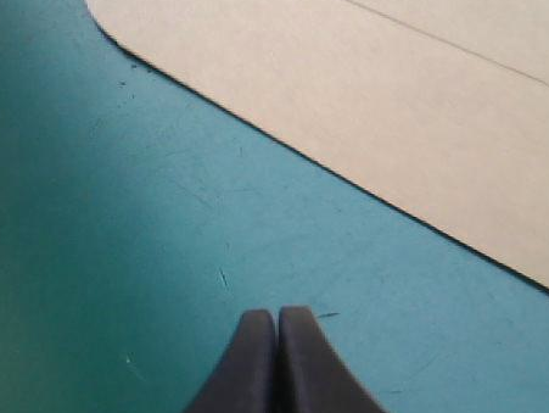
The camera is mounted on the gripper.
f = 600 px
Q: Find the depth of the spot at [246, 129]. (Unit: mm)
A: Around 325 millimeters
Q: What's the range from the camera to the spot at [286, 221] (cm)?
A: Around 29.4 centimeters
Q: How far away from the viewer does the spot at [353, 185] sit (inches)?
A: Around 11.8 inches
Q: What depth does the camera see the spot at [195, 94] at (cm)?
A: Around 34.2 centimeters
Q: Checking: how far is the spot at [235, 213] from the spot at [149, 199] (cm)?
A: Around 4.7 centimeters
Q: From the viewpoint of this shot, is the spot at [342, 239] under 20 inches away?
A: Yes
